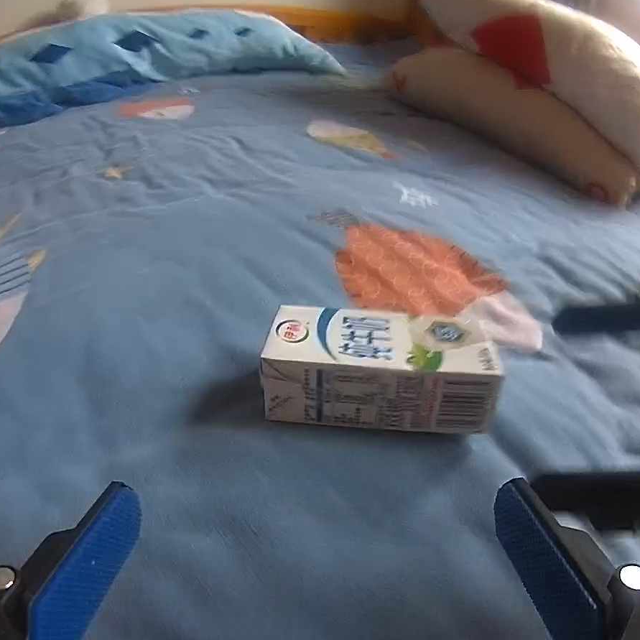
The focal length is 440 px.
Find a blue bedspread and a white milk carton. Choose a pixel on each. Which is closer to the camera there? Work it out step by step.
Blue bedspread: pixel (100, 328), depth: about 24.5 cm
White milk carton: pixel (381, 378), depth: about 19.1 cm
Compare the depths: 19.1 < 24.5
Closer to the camera: white milk carton
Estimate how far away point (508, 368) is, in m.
0.256
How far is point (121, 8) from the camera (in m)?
0.699
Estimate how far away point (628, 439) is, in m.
0.229
